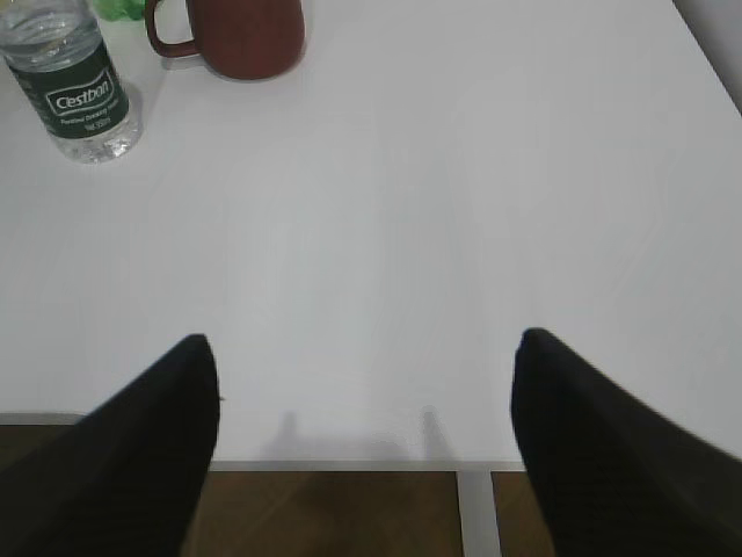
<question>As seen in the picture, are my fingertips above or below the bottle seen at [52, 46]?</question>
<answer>below</answer>
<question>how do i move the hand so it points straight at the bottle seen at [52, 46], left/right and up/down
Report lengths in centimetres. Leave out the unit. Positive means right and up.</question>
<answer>-18.1, 4.6</answer>
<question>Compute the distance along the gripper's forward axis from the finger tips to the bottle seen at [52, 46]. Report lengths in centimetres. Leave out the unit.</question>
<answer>26.5</answer>
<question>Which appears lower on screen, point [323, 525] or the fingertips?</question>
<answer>point [323, 525]</answer>
